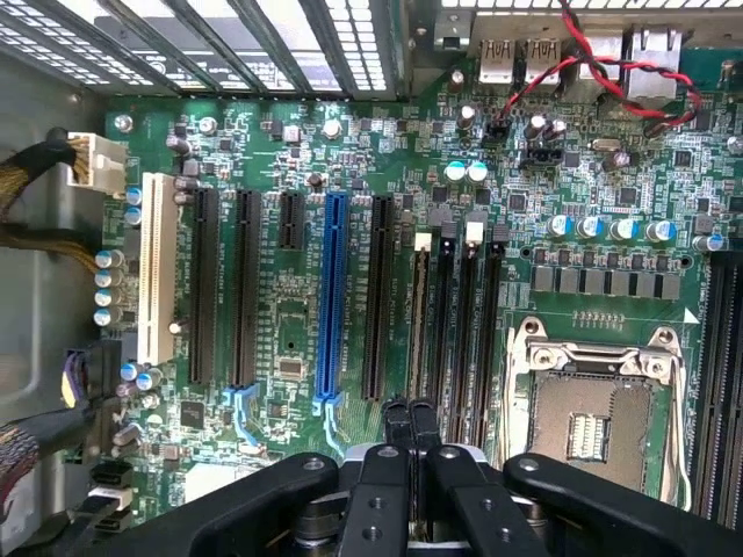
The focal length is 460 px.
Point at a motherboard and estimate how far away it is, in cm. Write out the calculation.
Location: (314, 261)
Edge pixels: (99, 294), (709, 279)
Size in the image = √((709 - 99)² + (294 - 279)²) = 610 px
Physical size ≈ 27.1 cm
Distance = focal length · physical size / size in the image = 460 · 27.1 / 610 = 20.4 cm
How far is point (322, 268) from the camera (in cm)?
20.9
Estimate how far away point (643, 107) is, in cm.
17.4
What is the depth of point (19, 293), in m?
0.19
